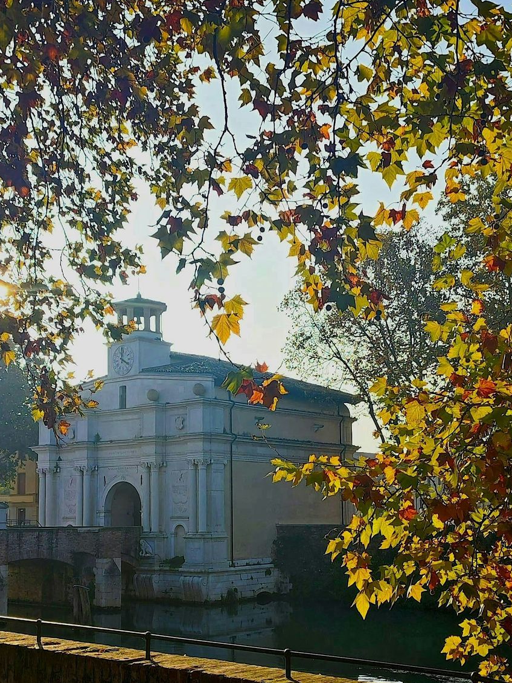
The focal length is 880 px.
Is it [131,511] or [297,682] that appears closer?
[297,682]

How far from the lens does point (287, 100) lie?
504 centimetres

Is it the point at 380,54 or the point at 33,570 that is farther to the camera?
the point at 33,570

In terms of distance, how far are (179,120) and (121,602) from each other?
31.2m

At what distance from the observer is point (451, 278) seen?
5.70 m

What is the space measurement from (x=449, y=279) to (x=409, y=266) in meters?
24.7

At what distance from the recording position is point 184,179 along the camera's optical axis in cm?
586

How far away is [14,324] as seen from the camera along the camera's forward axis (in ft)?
24.4

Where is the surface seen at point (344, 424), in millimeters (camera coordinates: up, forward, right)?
(-4167, 45032, 4478)

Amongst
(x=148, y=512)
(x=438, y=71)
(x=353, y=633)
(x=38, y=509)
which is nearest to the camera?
(x=438, y=71)

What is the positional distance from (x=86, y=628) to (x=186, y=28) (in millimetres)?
4689

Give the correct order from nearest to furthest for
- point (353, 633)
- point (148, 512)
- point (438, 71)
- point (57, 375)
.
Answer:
point (438, 71) < point (57, 375) < point (353, 633) < point (148, 512)

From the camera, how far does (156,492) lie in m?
37.7

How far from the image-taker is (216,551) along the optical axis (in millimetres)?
35666

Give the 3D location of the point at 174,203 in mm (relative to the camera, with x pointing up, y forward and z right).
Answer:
(1086, 6852, -644)

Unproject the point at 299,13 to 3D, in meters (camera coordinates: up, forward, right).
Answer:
(1.83, 4.84, 0.25)

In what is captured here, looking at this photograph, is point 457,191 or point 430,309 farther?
point 430,309

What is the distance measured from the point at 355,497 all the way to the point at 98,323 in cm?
448

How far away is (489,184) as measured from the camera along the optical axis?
80.7 ft

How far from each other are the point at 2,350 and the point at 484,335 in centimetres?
459

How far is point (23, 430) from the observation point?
151 feet

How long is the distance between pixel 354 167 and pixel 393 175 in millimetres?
264

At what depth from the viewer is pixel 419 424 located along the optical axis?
192 inches
